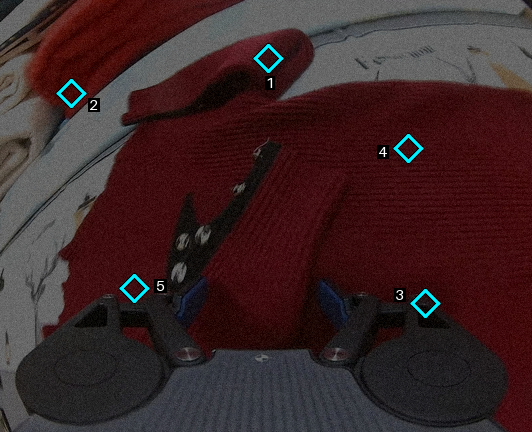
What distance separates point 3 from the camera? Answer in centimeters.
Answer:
7.7 cm.
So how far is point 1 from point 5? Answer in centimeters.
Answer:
27.2 cm.
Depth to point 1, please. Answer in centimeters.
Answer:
24.1 cm.
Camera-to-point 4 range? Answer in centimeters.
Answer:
17.3 cm.
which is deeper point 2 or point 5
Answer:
Point 2.
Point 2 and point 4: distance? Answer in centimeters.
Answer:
71.3 cm.
